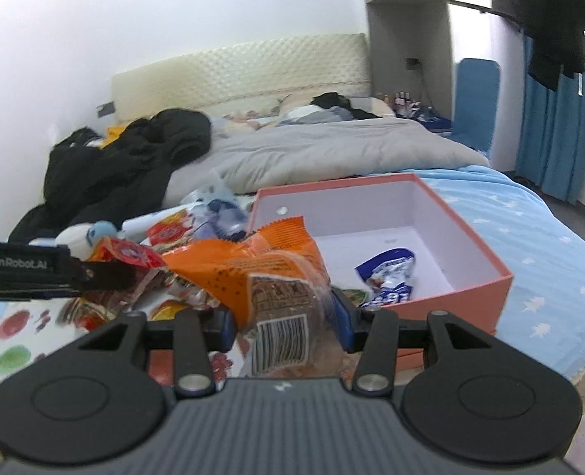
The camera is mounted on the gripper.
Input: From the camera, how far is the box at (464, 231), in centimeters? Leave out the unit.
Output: 37.7
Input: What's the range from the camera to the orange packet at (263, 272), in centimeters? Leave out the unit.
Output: 11.7
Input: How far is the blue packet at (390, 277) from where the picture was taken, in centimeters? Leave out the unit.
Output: 41.8
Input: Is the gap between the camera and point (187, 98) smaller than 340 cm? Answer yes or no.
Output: Yes.
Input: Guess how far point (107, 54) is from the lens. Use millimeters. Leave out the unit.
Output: 1656
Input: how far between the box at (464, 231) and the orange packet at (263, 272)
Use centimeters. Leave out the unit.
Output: 36.3
